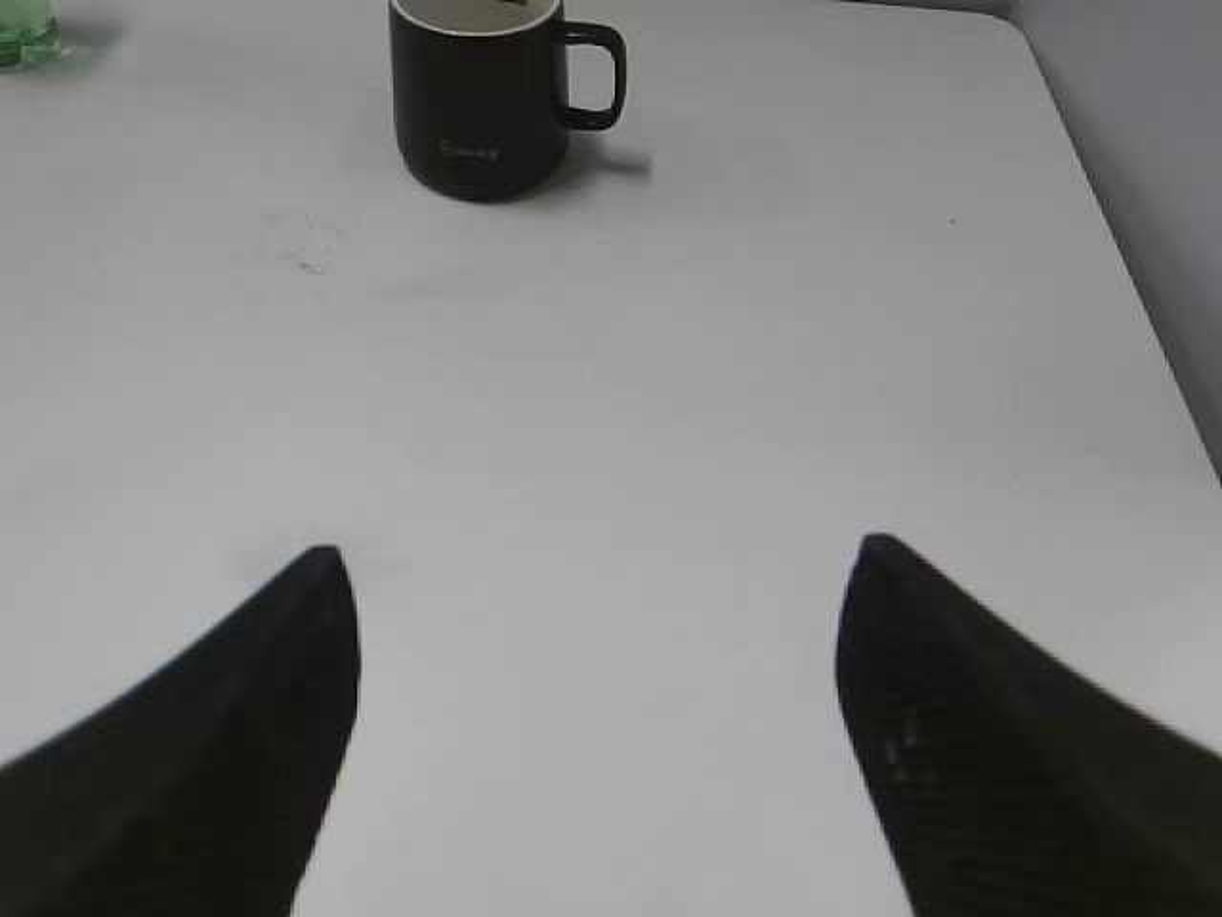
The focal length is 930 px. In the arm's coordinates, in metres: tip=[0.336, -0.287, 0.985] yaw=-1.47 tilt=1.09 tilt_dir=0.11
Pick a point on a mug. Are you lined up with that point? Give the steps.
Mug: pixel (478, 98)
Going straight down, the gripper lands: below the picture
Error right in the picture: about -0.055 m
Error up in the picture: about 0.331 m
Picture right, in the arm's axes = (cos(yaw), sin(yaw)) = (cos(-1.47), sin(-1.47)) = (0.101, -0.995)
Picture up, in the arm's axes = (-sin(yaw), cos(yaw)) = (0.995, 0.101)
Move = error right * picture right + error up * picture up = -0.055 * (0.101, -0.995) + 0.331 * (0.995, 0.101) = (0.324, 0.088) m
Goal = tip + move = (0.336, -0.287) + (0.324, 0.088) = (0.660, -0.199) m
Length of the move = sqrt(0.324^2 + 0.088^2) = 0.336 m
Lined up (within 0.02 m)? 0.336 >= 0.02, so no
